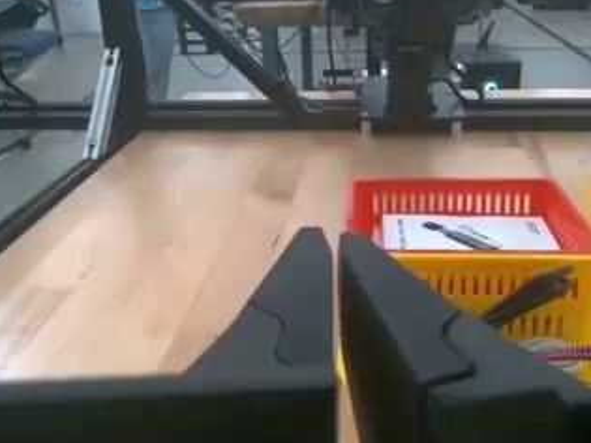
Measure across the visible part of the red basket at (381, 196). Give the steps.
Actual size ≈ 16.0 cm
Edges: (351, 199), (583, 218)
Apparent size = √((583 - 351)² + (218 - 199)²) = 233 px
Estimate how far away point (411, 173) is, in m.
0.629
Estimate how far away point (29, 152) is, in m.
2.965
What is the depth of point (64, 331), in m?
0.403
